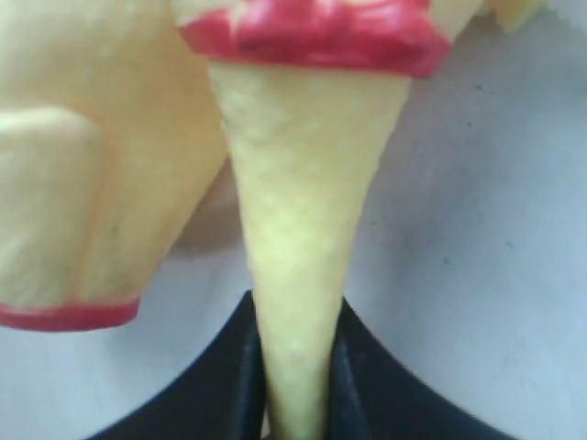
What's the distance to point column 94, row 279 from the camera position?
(a) 11.2 cm
(b) 17.6 cm
a
What's the distance to point column 14, row 250 from the camera position?
(a) 17.8 cm
(b) 9.9 cm
b
What's the distance to point column 94, row 308 from the camera position?
(a) 11.5 cm
(b) 2.7 cm
(c) 5.5 cm
(d) 1.3 cm
a
What's the distance to point column 584, row 324 from the camera position?
(a) 13.6 cm
(b) 20.1 cm
a
What's the distance to point column 438, row 100 from the camera position?
(a) 14.7 cm
(b) 7.1 cm
a
